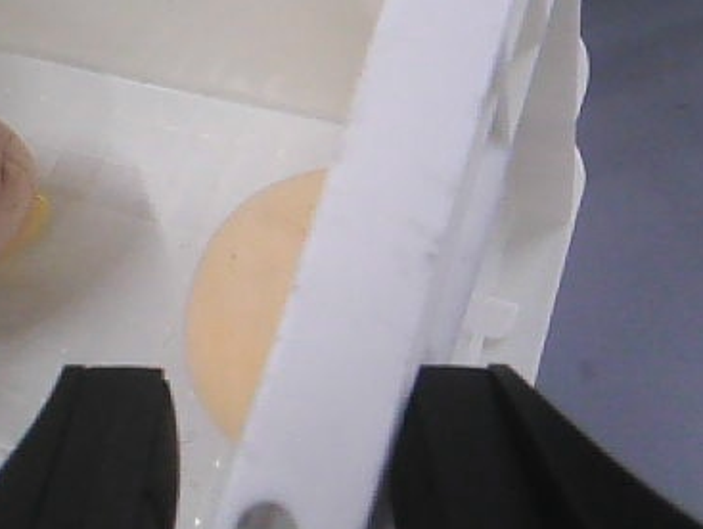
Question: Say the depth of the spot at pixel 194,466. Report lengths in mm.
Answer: Estimated at 350 millimeters.

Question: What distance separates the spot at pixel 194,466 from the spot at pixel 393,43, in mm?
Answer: Best guess: 265 millimeters.

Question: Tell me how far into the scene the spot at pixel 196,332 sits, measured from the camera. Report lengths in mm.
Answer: Somewhere near 335 millimeters.

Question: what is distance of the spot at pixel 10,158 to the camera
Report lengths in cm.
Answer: The spot at pixel 10,158 sits about 34.2 centimeters away.

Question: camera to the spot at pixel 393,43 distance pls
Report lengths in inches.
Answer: Maybe 4.5 inches.

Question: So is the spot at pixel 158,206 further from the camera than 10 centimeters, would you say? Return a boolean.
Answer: True

